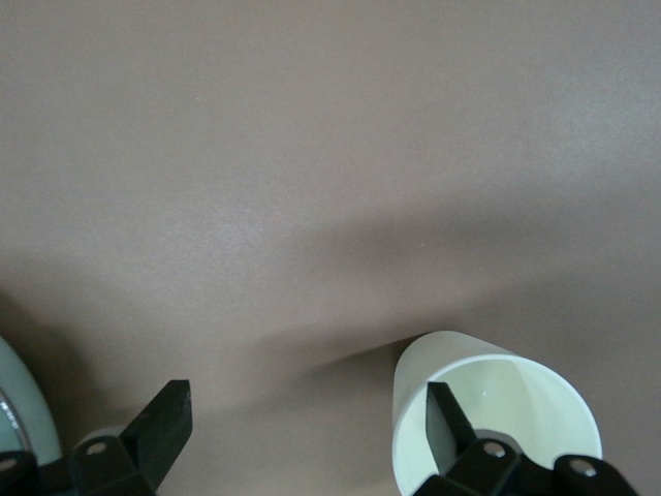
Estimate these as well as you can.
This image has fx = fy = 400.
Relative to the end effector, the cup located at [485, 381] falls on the right.
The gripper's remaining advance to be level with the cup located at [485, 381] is 0.060 m.
